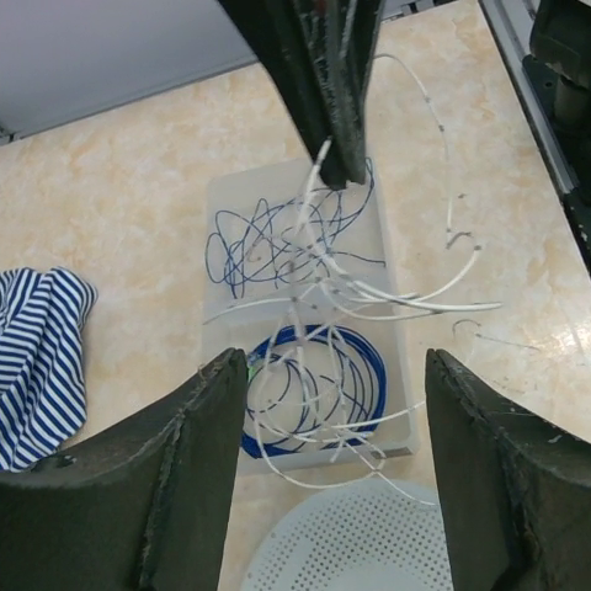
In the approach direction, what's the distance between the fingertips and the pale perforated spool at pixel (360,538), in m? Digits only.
0.025
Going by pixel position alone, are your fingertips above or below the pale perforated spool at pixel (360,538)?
above
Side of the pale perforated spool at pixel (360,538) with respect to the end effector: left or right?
right
